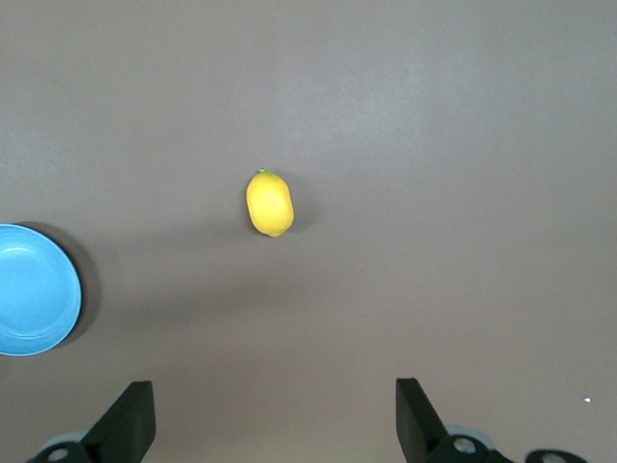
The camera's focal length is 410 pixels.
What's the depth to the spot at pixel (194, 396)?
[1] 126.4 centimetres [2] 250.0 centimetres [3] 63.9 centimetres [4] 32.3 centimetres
3
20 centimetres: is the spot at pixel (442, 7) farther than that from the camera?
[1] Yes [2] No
1
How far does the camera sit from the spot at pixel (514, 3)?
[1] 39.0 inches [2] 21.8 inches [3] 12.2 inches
2
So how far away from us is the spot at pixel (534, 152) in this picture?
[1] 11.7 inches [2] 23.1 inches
2
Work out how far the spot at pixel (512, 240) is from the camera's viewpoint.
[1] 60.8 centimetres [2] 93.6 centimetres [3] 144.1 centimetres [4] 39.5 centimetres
1
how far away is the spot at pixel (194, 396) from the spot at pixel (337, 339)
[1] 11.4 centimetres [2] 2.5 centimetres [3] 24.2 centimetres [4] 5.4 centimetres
3
